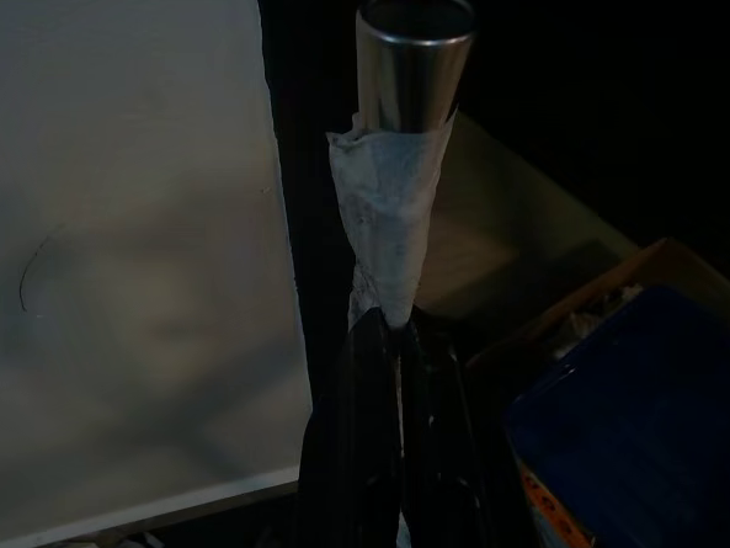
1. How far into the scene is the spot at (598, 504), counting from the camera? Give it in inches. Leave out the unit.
21.4
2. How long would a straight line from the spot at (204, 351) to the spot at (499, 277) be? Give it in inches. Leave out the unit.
26.5
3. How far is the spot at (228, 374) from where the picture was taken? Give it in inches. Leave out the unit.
14.2
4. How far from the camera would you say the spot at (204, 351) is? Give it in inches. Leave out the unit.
12.8
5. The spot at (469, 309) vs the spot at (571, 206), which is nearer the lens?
spot at (469, 309)
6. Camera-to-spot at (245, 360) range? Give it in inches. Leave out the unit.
13.7
